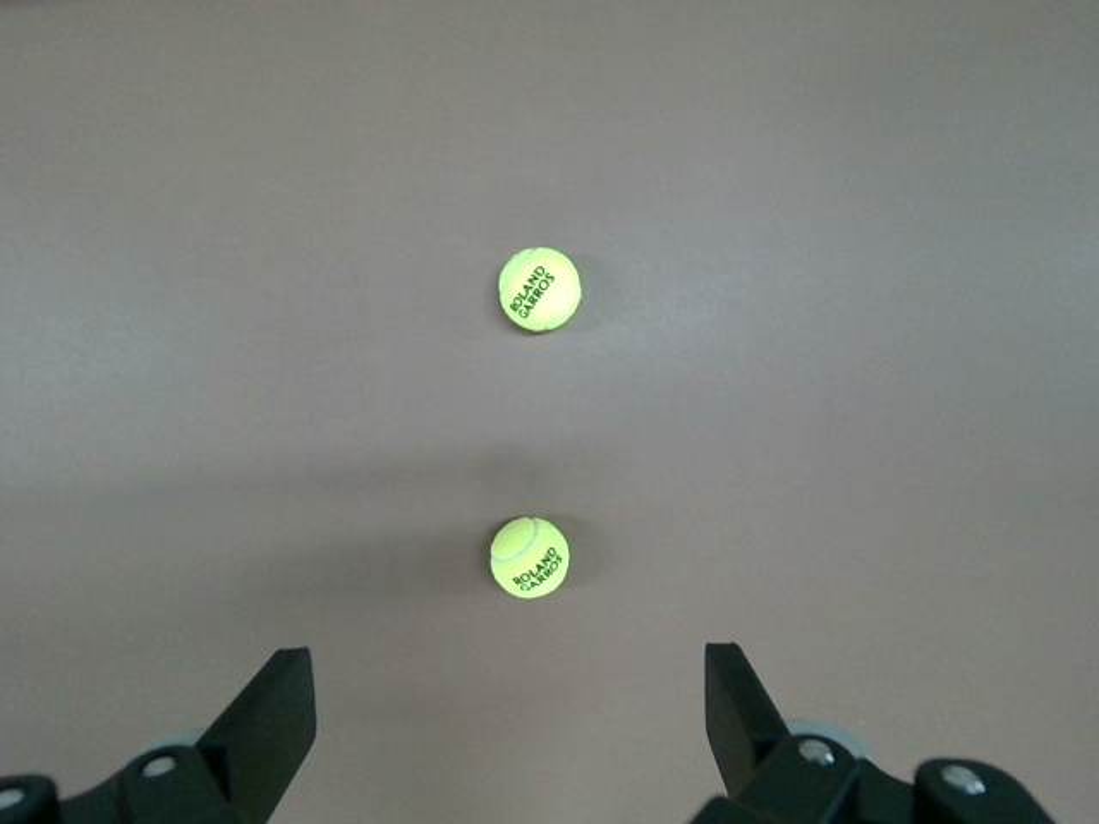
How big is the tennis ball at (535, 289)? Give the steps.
Actual size ~ 6.7 cm
Opposite edges: (498, 289), (581, 289)
Size in the image = 581 - 498 = 83 px
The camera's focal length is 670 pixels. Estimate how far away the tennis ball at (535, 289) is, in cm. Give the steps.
Distance = focal length * actual size / size in the image = 670 * 6.7 / 83 = 54.1 cm
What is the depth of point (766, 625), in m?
0.605
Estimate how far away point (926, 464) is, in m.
0.597
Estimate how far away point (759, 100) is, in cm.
57.5
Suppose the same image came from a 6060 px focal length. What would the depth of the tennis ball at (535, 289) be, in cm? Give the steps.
Distance = focal length * actual size / size in the image = 6060 * 6.7 / 83 = 489.2 cm
